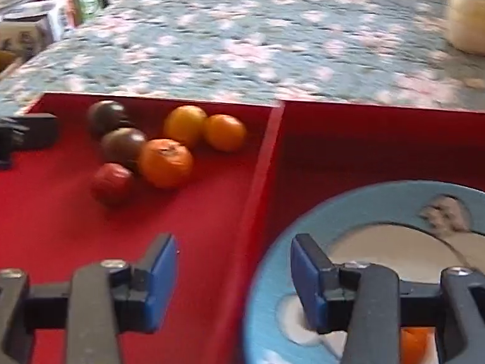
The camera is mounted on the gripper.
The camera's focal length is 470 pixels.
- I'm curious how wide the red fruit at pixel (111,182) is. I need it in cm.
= 3.3
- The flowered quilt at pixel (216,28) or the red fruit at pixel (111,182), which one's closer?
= red fruit
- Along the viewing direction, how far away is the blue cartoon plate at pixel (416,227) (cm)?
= 29.5
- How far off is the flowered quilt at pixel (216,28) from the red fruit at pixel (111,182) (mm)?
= 299
